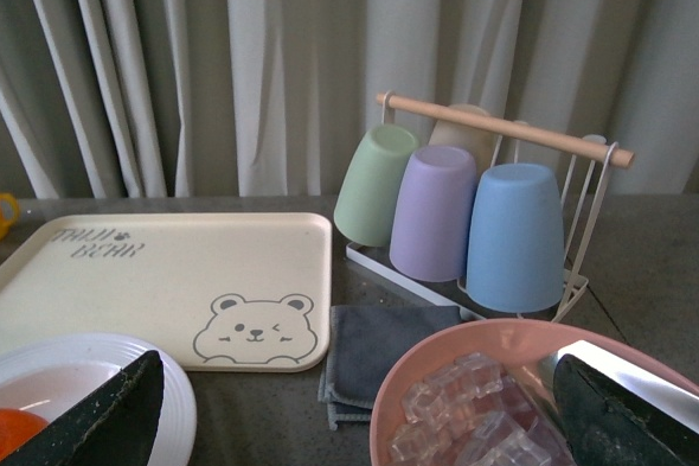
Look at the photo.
### If you counted objects on each side of the photo's vertical midline, which side's count, right or left, would include the cup rack at column 605, row 157?
right

### Does a rightward nudge carry the cup rack at column 605, row 157 toward the centre or away from the centre of the image?
away from the centre

